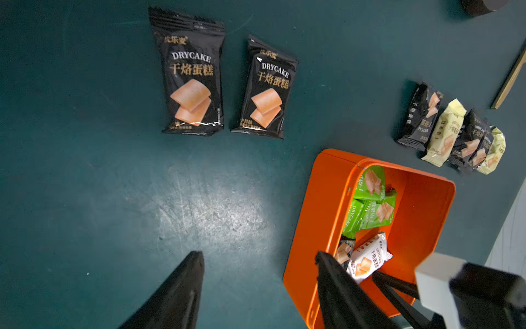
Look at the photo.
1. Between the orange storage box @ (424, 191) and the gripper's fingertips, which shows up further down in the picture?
The gripper's fingertips are further down in the picture.
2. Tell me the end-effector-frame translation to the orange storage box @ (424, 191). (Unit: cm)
The TCP reaches the orange storage box @ (424, 191) after a tool-frame translation of 23.2 cm to the right, 6.6 cm down and 15.0 cm forward.
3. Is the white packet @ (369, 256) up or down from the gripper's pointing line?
For pointing at the white packet @ (369, 256), the required vertical shift in the gripper's own frame is down.
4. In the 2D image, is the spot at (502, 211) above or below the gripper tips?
In the 2D image, the spot at (502, 211) is above the gripper tips.
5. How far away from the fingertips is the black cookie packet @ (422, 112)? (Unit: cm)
Estimated at 28.2 cm.
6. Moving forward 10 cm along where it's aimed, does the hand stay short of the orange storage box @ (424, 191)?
Yes
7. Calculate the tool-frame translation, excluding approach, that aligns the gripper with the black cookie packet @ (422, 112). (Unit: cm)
The sideways and vertical offset from the gripper's axis to the black cookie packet @ (422, 112) is 21.5 cm to the right and 3.1 cm up.
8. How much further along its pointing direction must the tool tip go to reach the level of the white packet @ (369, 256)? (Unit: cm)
Roughly 11.4 cm.
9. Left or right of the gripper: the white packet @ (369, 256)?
Right, I think.
